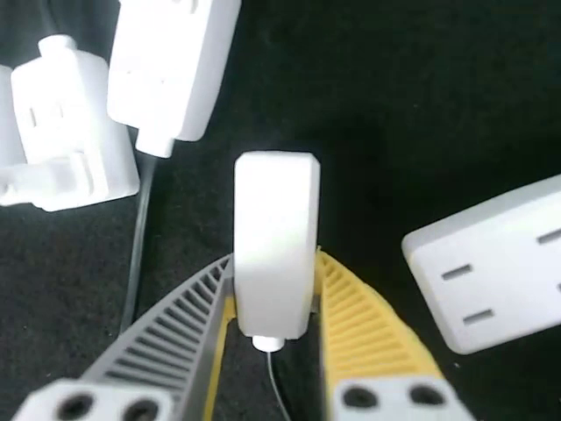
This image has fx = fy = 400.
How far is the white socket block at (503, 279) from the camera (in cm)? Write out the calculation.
Physical size ≈ 3.2 cm
Opposite edges: (478, 204), (522, 336)
Size in pixels = √((522 − 478)² + (336 − 204)²) = 139 px
Depth = focal length × physical size ÷ size in pixels = 400 × 3.2 ÷ 139 = 9.2 cm
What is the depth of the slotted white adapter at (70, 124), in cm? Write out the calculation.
Physical size ≈ 5.3 cm
Opposite edges: (70, 37), (70, 208)
Size in pixels = 208 − 37 = 171 px
Depth = focal length × physical size ÷ size in pixels = 400 × 5.3 ÷ 171 = 12.4 cm
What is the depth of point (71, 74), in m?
0.122
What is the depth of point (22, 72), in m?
0.128
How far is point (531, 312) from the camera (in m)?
0.088
